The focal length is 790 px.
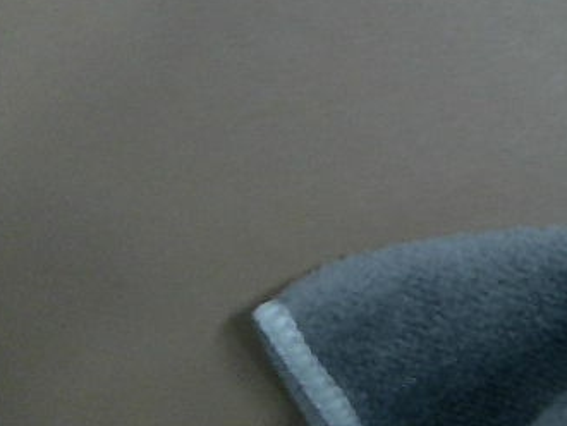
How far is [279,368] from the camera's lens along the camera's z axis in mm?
176

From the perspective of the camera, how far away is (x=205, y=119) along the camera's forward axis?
170 mm

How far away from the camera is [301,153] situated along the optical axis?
0.170m

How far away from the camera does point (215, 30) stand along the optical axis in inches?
6.58

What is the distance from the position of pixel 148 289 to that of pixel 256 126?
42 mm

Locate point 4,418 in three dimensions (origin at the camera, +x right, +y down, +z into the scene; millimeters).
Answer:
(-60, 45, 184)

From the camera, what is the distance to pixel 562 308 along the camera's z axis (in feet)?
0.514

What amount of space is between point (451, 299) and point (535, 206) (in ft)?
0.092

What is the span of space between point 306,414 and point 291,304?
0.024m

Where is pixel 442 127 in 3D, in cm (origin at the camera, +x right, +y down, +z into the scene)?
(3.4, -1.8, 16.7)

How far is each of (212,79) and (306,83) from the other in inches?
0.77

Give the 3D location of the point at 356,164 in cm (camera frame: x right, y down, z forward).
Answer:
(1.6, -1.1, 17.0)

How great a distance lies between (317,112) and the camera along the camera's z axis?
0.553ft

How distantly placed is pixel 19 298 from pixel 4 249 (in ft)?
0.036

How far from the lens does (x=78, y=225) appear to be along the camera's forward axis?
0.577ft

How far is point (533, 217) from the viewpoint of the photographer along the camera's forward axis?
0.169 metres

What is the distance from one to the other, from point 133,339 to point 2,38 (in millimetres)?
68

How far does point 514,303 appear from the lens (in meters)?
0.160
